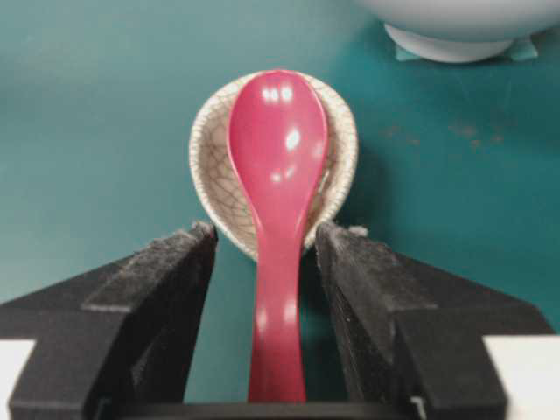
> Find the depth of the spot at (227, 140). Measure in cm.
22.4 centimeters.
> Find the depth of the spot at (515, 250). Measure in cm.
21.9 centimeters.
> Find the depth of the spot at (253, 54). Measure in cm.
29.0 centimeters.
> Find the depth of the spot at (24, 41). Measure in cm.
30.7 centimeters.
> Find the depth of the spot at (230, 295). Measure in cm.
21.8 centimeters.
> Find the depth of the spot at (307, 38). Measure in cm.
29.4 centimeters.
